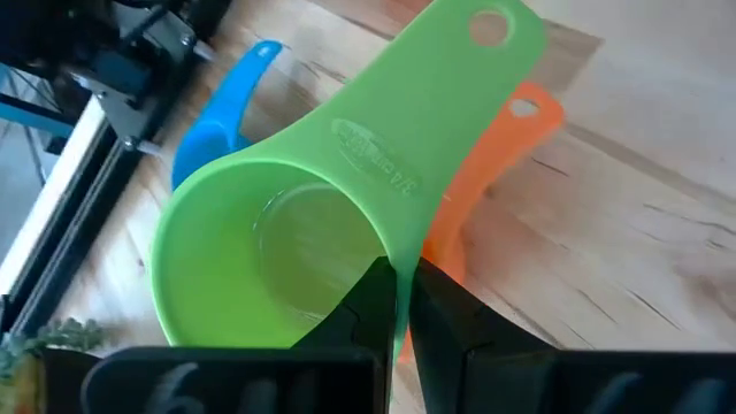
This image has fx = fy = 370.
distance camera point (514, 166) Roughly 18 centimeters
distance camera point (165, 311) Roughly 11 centimeters
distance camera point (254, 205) Roughly 13 centimeters
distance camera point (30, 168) Roughly 214 centimeters
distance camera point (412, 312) Roughly 9 centimeters
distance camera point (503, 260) Roughly 17 centimeters
